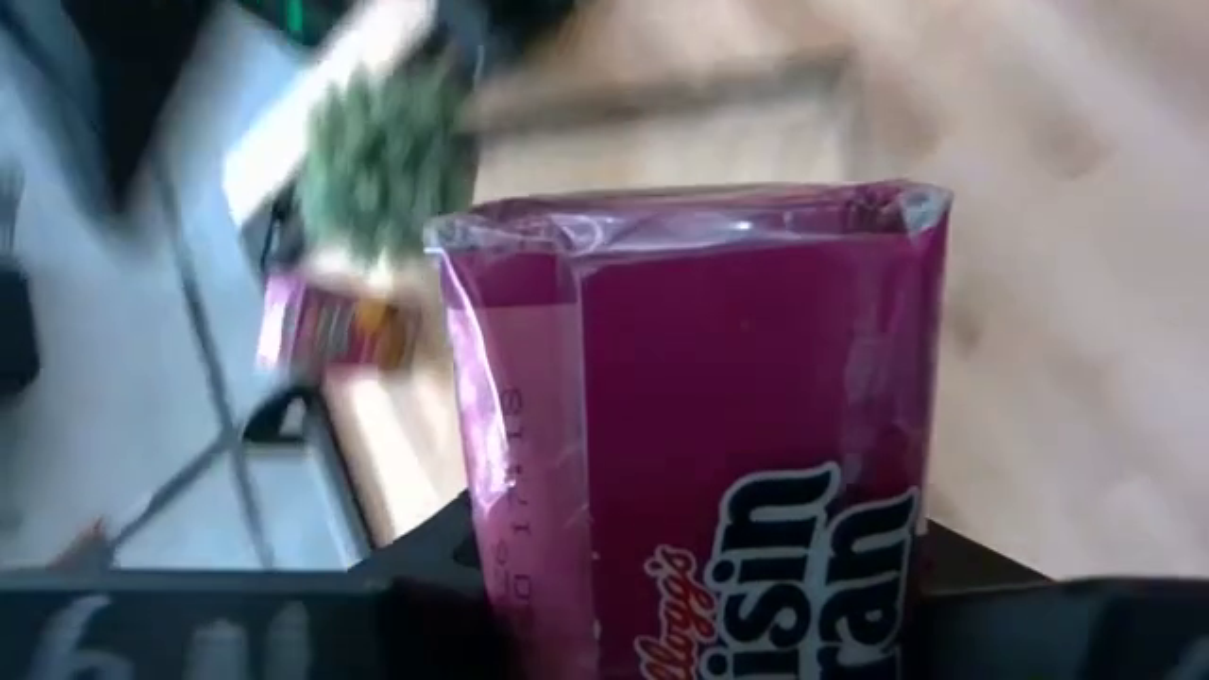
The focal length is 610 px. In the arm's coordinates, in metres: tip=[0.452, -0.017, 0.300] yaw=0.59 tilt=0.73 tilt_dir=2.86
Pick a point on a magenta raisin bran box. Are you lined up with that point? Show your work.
Magenta raisin bran box: at (726, 416)
Spot straight below the gripper: (877, 456)
Offset right in the picture ~ 0.028 m, after correcting for the viewing angle (in raw pixels, the point is left of the landing spot)
Offset up in the picture ~ 0.003 m
Picture right, in the arm's axes = (cos(yaw), sin(yaw)) = (cos(0.59), sin(0.59)) = (0.831, 0.556)
Picture up, in the arm's axes = (-sin(yaw), cos(yaw)) = (-0.556, 0.831)
Move = offset right * picture right + offset up * picture up = 0.028 * (0.831, 0.556) + 0.003 * (-0.556, 0.831) = (0.022, 0.018) m
New position = tip + move = (0.452, -0.017) + (0.022, 0.018) = (0.474, 0.001) m
Length of the move = sqrt(0.022**2 + 0.018**2) = 0.028 m
Lined up (within 0.02 m)? 0.028 >= 0.02, so no
